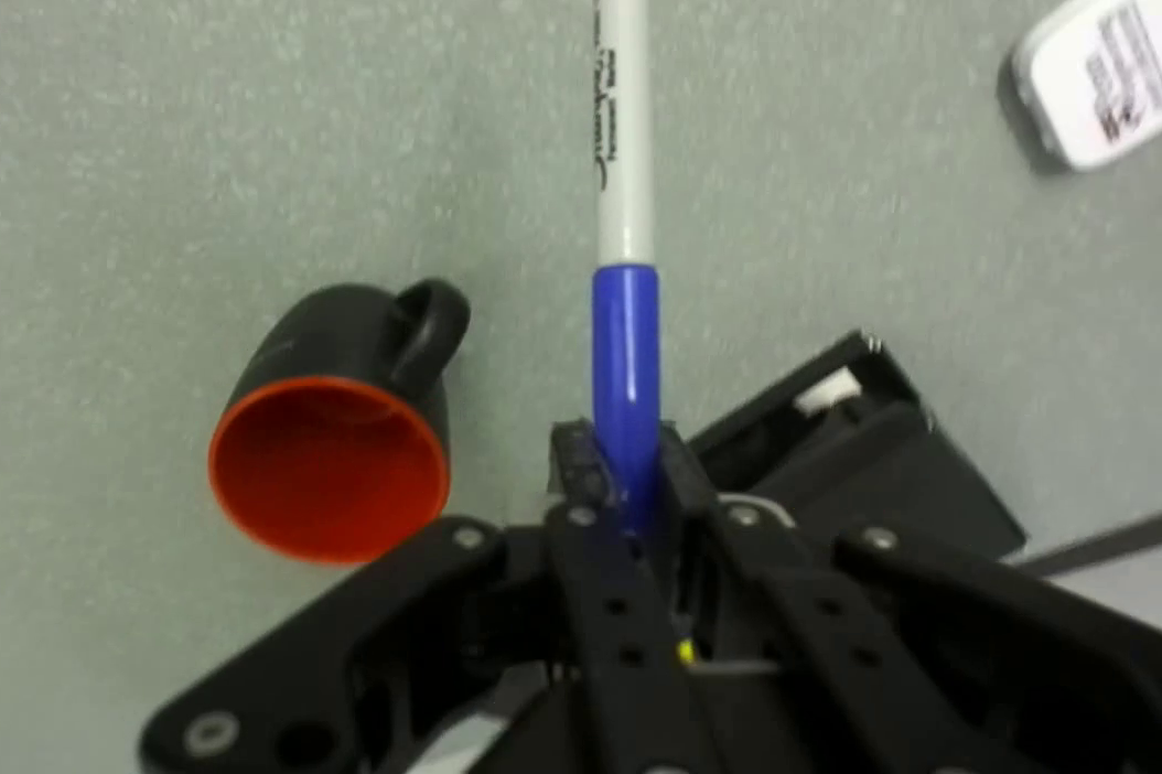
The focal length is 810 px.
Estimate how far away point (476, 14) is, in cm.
29.4
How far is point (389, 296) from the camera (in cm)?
35.2
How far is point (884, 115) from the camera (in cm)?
31.5
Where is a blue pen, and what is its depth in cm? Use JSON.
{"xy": [623, 281], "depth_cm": 15.7}
